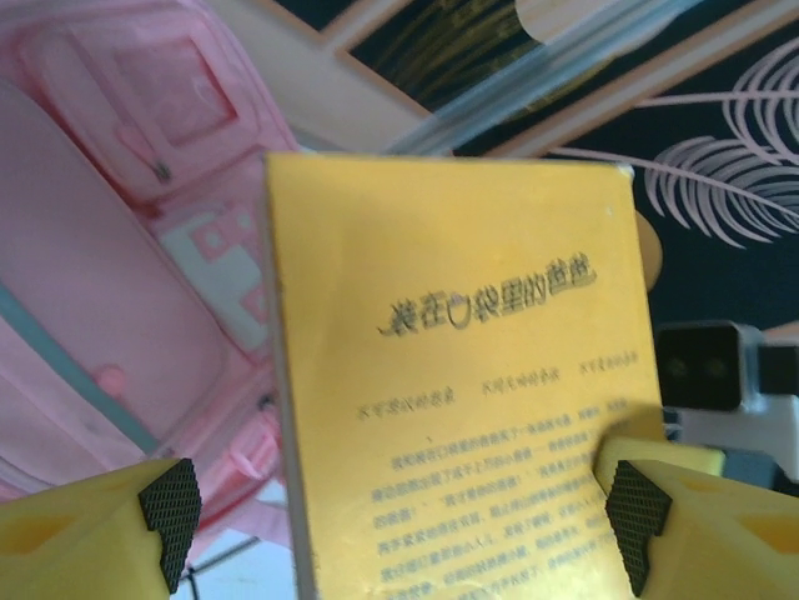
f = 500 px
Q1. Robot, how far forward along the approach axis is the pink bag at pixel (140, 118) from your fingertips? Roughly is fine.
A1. 28 centimeters.

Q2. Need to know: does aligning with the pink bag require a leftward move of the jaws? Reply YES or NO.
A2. YES.

